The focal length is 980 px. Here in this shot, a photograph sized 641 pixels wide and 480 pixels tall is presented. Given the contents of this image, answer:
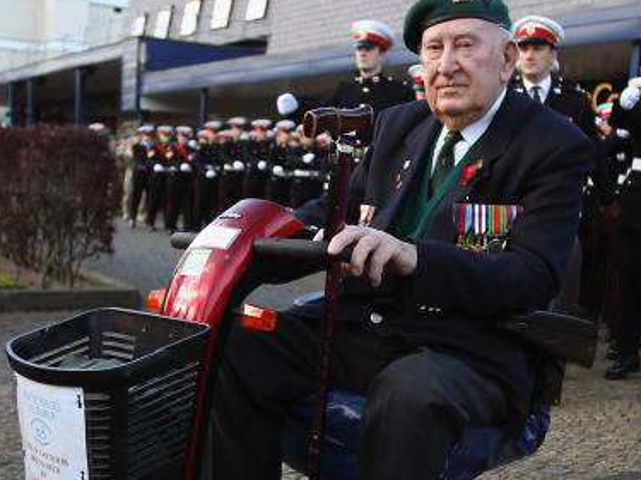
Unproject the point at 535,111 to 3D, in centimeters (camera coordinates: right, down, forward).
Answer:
(60, -35, 271)

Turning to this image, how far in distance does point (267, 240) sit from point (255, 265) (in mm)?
131

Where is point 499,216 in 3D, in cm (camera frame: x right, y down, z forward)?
(47, -6, 255)

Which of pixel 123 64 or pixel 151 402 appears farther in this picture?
pixel 123 64

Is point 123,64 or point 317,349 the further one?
point 123,64

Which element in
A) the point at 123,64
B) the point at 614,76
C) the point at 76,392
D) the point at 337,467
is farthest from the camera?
the point at 123,64

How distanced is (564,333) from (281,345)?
71 cm

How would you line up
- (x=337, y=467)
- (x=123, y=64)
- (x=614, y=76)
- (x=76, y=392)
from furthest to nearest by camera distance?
(x=123, y=64), (x=614, y=76), (x=337, y=467), (x=76, y=392)

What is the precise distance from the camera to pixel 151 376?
6.43 ft

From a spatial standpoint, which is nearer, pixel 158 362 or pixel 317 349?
pixel 158 362

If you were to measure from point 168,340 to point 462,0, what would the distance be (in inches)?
48.7

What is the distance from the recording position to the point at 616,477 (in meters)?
4.46

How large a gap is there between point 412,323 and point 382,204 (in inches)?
19.9

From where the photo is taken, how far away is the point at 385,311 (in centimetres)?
257

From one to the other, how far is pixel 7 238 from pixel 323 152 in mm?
7663

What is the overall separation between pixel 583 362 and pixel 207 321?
1.00m

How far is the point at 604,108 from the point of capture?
7607mm

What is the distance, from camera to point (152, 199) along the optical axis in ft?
74.0

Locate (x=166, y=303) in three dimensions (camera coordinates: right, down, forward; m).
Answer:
(-0.34, 0.15, 2.27)

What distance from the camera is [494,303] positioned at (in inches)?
90.0

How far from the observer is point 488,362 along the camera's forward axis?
239 centimetres

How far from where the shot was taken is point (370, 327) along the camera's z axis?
2.55 meters

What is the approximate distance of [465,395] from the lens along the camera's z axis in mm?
2211
